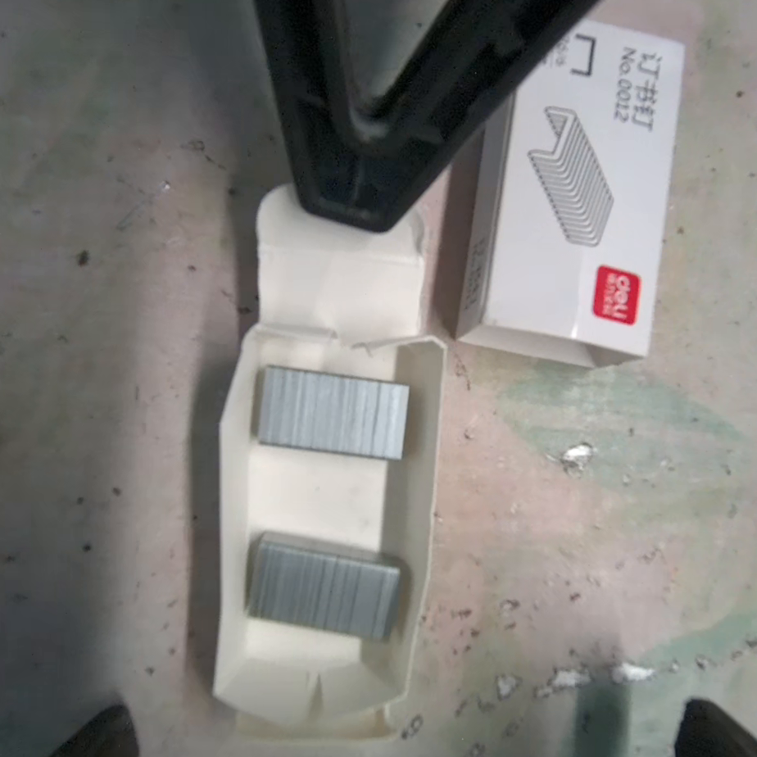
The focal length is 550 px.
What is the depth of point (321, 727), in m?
0.099
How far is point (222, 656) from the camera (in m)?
0.092
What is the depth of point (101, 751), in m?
0.082
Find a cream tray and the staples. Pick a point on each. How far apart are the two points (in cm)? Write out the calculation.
Cream tray: at (237, 485), depth ≈ 9.3 cm
Staples: at (331, 414), depth ≈ 9.4 cm
Offset across the image ≈ 1.9 cm
Depth offset = 9.4 − 9.3 = 0.1 cm
Straight-line distance = √(offset across the image² + depth offset²) = √(1.9² + 0.1²) = 1.9 cm
